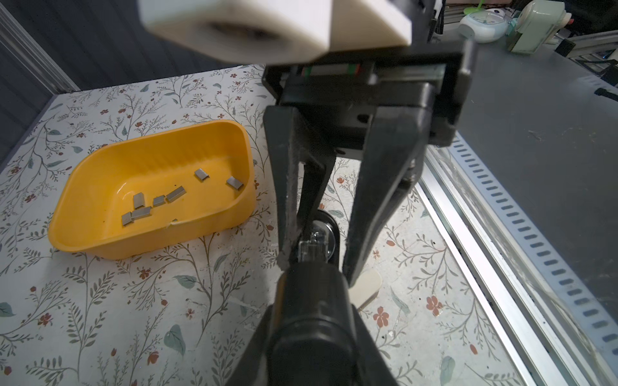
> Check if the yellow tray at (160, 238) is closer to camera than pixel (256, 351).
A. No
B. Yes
A.
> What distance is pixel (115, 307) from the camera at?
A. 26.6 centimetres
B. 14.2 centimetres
A.
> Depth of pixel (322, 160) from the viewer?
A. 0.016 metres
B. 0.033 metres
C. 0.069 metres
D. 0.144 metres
D.
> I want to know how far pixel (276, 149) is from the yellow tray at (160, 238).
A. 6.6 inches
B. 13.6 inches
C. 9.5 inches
C.
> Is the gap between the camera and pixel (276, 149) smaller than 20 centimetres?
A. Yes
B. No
A.
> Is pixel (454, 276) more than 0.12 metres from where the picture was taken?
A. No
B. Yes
B.
